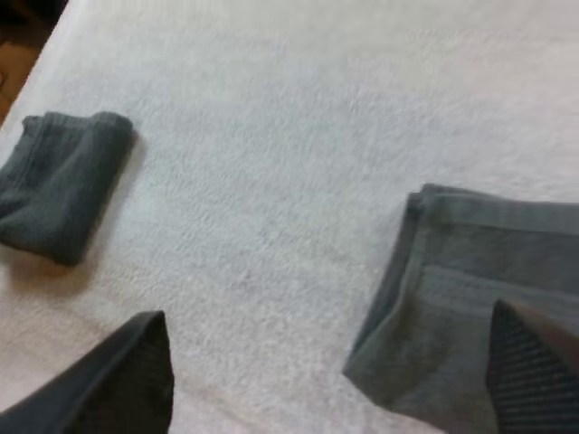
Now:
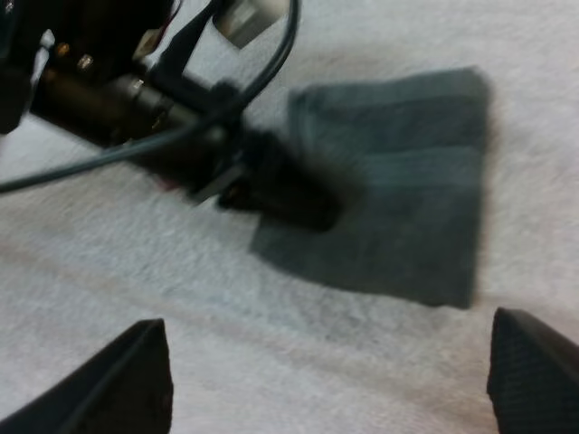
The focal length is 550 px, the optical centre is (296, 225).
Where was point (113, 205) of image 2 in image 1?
[216, 303]
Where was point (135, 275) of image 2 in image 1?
[233, 385]
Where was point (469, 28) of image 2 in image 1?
out of view
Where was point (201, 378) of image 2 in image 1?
out of view
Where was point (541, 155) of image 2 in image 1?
out of view
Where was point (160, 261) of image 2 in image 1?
[260, 374]
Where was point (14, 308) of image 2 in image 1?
hidden
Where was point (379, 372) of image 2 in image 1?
out of view
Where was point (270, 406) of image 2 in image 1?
out of view
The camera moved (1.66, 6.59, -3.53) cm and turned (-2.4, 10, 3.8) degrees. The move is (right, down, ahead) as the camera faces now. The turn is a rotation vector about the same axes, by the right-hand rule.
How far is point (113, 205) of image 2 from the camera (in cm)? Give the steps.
Same point in image 1: (216, 303)
Lens distortion: small
Corrected for the turn = (216, 303) rotated by (2.4, -10, -3.8) degrees = (120, 291)
Shift in y = 291 - 205 = 86 px
Pixels from centre = 291 - 225 = 66 px
Depth = (focal length × move down - pixels from centre × move ahead) / shift = (550 × 6.59 - 66 × (-3.53)) / 86 = (3624.5 - (-232.98)) / 86 = 3857.48 / 86 = 44.9 cm
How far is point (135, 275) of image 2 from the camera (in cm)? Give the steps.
Same point in image 1: (233, 385)
Lens distortion: small
Corrected for the turn = (233, 385) rotated by (2.4, -10, -3.8) degrees = (145, 372)
Shift in y = 372 - 275 = 97 px
Pixels from centre = 372 - 225 = 147 px
Depth = (focal length × move down - pixels from centre × move ahead) / shift = (550 × 6.59 - 147 × (-3.53)) / 97 = (3624.5 - (-518.91)) / 97 = 4143.41 / 97 = 42.7 cm
